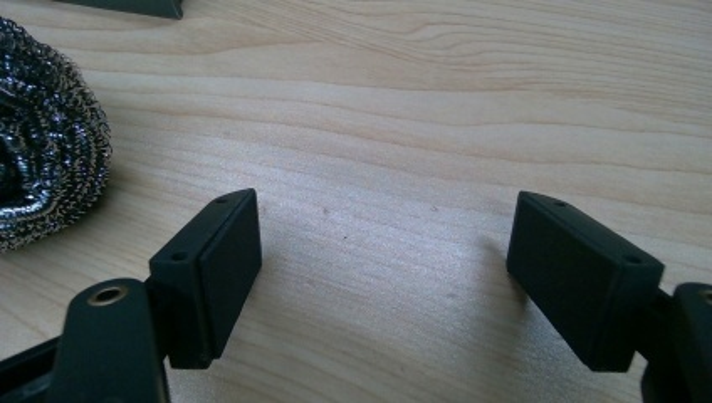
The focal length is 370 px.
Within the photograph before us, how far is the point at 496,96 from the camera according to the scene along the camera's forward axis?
0.135m

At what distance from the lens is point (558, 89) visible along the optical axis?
0.136m

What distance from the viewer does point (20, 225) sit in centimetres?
9.3

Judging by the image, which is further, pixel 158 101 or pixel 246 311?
pixel 158 101

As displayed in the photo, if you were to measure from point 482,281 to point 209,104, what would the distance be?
0.110 metres

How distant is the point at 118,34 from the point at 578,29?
0.192 meters

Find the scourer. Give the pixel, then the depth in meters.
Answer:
[42, 143], 0.088 meters

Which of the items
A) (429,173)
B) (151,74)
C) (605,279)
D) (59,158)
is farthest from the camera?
(151,74)

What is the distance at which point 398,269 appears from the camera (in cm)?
10.4

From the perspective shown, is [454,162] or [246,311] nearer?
[246,311]

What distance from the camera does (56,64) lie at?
0.305 feet

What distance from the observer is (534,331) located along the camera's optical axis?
0.314ft

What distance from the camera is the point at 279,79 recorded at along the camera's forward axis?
0.452 ft

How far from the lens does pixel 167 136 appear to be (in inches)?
4.93

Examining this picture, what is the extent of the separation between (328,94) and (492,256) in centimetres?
8.0

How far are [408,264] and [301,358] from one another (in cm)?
3.8

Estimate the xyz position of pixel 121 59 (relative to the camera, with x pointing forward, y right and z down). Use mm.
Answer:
(142, -92, -56)

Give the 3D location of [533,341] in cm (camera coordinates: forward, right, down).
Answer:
(9.5, 4.6, 3.7)
